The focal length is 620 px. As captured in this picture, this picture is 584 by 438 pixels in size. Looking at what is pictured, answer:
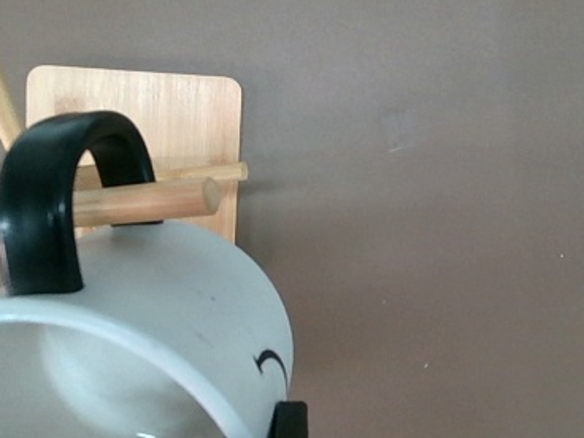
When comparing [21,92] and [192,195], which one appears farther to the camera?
[21,92]

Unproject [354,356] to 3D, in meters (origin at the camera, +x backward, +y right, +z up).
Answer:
(-0.507, 0.052, -0.113)

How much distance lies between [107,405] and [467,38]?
39.4cm

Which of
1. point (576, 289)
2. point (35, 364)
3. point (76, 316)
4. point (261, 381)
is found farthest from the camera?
point (576, 289)

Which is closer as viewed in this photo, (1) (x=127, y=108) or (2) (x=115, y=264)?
(2) (x=115, y=264)

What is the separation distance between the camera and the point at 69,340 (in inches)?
8.27

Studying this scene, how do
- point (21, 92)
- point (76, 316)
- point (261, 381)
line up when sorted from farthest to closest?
point (21, 92) > point (261, 381) > point (76, 316)

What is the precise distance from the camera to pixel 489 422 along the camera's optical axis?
520 millimetres

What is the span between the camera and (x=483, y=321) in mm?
509

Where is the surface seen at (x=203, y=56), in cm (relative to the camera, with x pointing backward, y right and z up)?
(-47.4, -6.8, 12.6)

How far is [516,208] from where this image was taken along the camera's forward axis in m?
0.50

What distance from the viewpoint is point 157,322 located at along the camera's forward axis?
0.437 feet

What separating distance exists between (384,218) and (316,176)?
0.212ft

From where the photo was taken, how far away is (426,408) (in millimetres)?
516

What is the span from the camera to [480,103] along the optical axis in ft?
1.60

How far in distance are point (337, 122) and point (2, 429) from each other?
352mm

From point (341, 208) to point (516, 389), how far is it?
0.708 feet

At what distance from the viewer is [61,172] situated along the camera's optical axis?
131 mm

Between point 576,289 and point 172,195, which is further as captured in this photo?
point 576,289

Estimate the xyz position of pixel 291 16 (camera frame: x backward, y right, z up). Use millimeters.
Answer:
(-473, 0, 157)

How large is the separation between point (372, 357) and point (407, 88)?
221 millimetres

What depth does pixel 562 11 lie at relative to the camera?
482mm

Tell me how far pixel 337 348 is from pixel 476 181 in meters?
0.18
